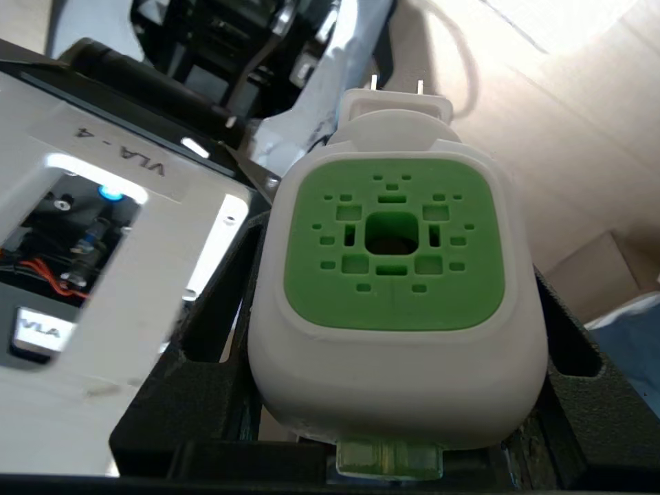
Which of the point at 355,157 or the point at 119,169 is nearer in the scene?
the point at 355,157

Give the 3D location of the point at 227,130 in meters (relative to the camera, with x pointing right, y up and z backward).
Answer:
(-0.096, 0.109, -0.417)

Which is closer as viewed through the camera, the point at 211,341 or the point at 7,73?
the point at 211,341

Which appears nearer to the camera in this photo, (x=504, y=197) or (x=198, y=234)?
(x=504, y=197)

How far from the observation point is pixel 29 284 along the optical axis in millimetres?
360

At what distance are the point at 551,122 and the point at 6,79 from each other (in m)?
1.129

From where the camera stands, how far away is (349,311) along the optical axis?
0.241 ft

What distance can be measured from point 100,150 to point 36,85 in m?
0.070

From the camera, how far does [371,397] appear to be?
6.8 centimetres

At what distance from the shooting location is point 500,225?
0.080 metres

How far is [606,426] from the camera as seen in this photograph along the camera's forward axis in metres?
0.066

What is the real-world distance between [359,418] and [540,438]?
1.23 inches

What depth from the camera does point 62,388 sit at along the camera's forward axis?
18.7cm

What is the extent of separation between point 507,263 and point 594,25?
1103mm

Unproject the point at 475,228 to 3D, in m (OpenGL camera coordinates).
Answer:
(0.026, 0.003, -0.080)

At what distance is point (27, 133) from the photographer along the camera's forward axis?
0.272 metres

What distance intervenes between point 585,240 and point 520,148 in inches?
17.61

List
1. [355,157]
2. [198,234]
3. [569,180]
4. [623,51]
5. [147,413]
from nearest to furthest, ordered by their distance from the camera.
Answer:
[147,413] < [355,157] < [198,234] < [623,51] < [569,180]

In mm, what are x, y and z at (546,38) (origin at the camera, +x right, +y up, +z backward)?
(471, 455, -949)

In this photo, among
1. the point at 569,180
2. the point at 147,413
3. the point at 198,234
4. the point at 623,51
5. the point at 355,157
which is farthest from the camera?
the point at 569,180

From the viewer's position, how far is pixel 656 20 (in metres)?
0.903

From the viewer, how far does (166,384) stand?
0.074m

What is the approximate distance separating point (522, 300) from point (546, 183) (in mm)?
1309
